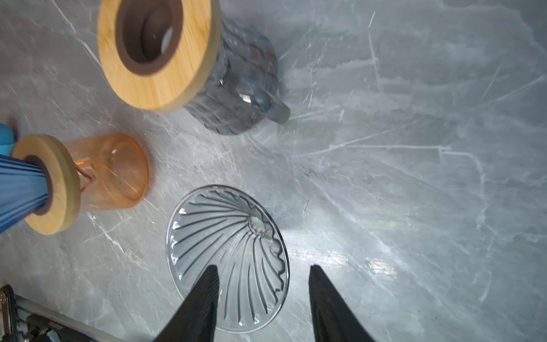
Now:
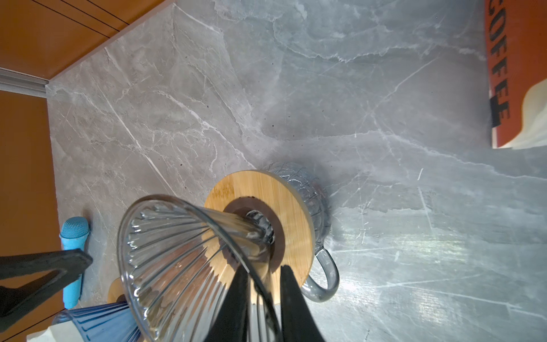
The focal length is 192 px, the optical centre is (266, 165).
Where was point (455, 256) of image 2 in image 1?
[397, 105]
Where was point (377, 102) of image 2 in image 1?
out of view
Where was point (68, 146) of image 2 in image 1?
out of view
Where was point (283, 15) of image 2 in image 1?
out of view
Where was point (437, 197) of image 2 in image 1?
[385, 43]
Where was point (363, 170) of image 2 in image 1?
[315, 23]
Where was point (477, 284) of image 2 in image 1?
[413, 131]
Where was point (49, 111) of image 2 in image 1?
out of view
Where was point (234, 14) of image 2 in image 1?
out of view
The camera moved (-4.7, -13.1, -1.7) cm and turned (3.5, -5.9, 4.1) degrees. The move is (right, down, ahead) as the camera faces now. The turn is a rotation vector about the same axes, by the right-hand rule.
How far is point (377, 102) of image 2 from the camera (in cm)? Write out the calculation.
In image 1: out of view, so can't triangulate
Depth by eye ~ 20.5 cm
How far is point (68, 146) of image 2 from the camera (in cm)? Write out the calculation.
In image 1: out of view, so can't triangulate
Depth by eye ~ 49.6 cm
